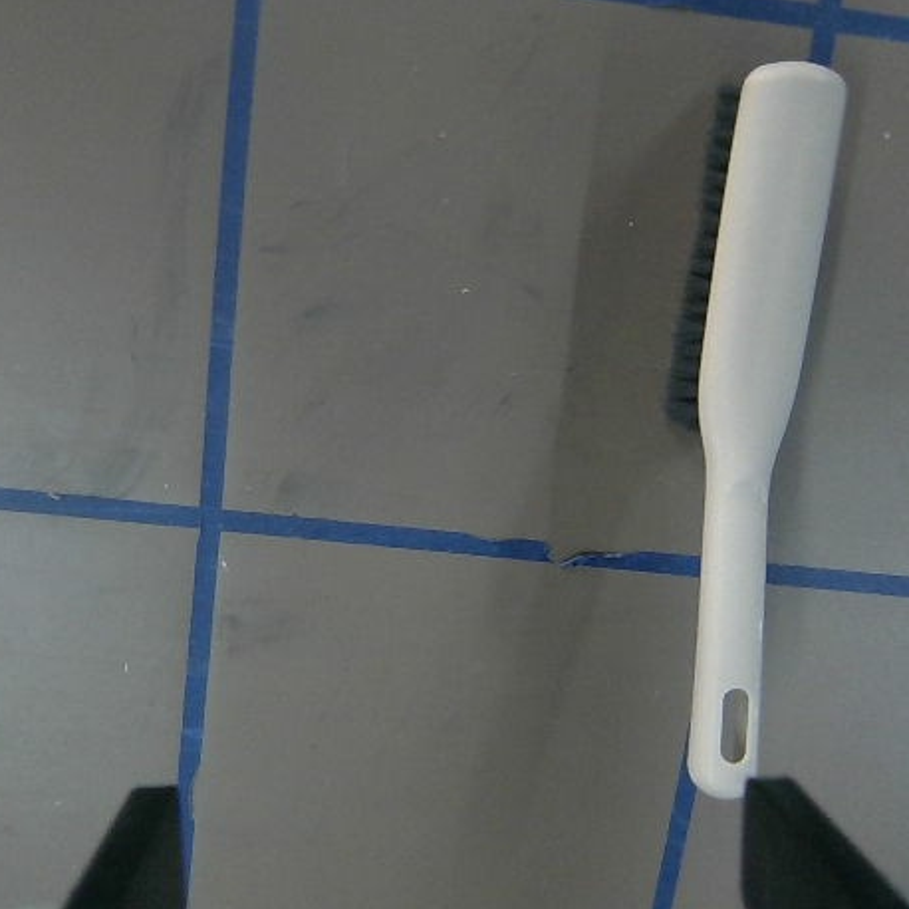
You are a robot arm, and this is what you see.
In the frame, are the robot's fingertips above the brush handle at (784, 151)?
No.
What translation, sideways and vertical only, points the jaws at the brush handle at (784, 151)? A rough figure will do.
In the plane normal to the approach direction, the tool must move to align with the brush handle at (784, 151) by 132 mm right and 156 mm up.
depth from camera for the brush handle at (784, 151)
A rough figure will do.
Looking through the camera, the brush handle at (784, 151) is about 338 mm away.
